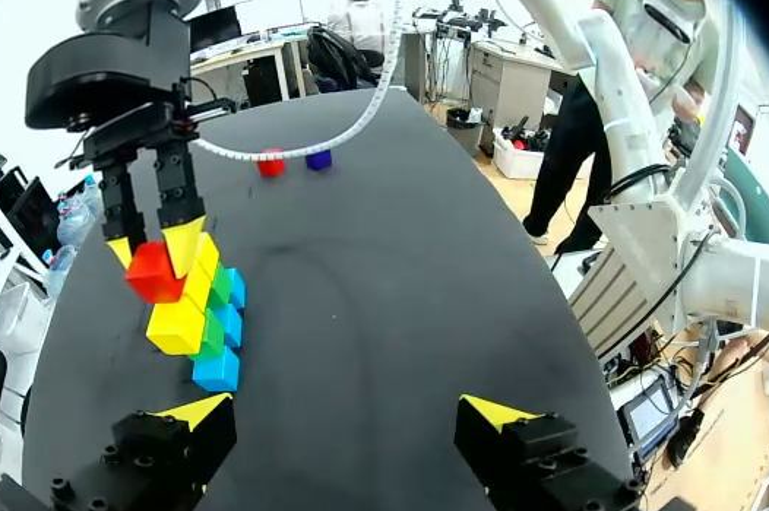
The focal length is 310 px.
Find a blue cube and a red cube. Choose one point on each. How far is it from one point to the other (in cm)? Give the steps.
Blue cube: at (228, 316), depth ≈ 25.4 cm
Red cube: at (149, 273), depth ≈ 16.3 cm
Gap across the image ≈ 3.9 cm
Depth gap = 25.4 - 16.3 = 9.1 cm
Distance = sqrt(gap across the image^2 + depth gap^2) = sqrt(3.9^2 + 9.1^2) = 9.9 cm
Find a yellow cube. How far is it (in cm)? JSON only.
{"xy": [176, 324], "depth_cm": 18.3}
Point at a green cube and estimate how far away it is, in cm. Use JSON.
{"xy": [211, 345], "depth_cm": 21.6}
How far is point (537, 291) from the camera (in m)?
0.274
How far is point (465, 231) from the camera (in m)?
0.332
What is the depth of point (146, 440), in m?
0.056
